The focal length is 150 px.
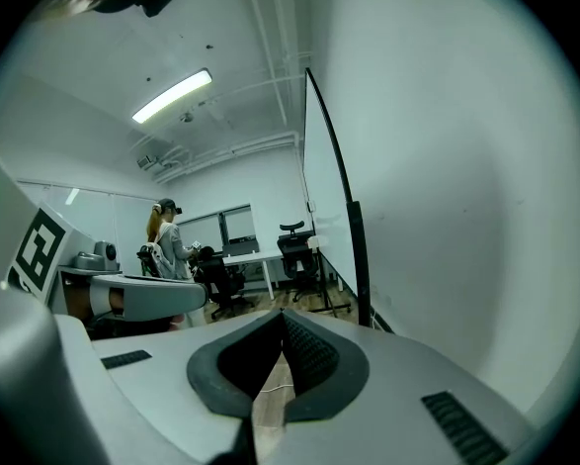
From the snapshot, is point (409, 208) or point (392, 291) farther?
point (392, 291)

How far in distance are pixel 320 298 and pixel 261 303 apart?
3.179ft

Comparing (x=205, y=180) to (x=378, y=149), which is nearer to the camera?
(x=378, y=149)

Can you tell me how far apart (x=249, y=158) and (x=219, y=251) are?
7.224 ft

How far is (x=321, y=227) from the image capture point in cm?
112.7

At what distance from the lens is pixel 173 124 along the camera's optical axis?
2.307m

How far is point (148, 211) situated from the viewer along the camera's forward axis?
2620mm

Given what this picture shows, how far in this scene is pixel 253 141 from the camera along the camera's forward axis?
267.7cm

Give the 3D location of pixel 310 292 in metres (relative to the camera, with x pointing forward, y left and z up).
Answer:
(2.400, -0.353, -1.001)

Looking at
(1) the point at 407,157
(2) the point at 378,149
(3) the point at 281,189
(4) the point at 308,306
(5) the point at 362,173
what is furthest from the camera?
(3) the point at 281,189

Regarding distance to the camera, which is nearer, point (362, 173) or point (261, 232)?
point (362, 173)

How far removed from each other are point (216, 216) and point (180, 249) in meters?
2.277

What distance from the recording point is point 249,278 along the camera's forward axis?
3185mm

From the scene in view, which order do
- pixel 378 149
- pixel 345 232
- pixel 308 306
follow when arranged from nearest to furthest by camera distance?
pixel 345 232
pixel 378 149
pixel 308 306

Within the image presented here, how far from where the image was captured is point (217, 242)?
3219 mm

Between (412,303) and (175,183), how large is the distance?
481.8 centimetres

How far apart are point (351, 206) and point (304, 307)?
6.360 feet

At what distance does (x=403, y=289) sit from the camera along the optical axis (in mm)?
911

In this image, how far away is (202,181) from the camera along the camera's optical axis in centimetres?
313.2

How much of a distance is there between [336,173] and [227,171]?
323.2 cm

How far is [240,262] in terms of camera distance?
7.879 ft

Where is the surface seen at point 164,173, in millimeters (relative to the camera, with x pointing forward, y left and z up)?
(2817, 3019, 1446)

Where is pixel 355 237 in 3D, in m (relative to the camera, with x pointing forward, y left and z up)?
(0.406, -0.184, -0.015)
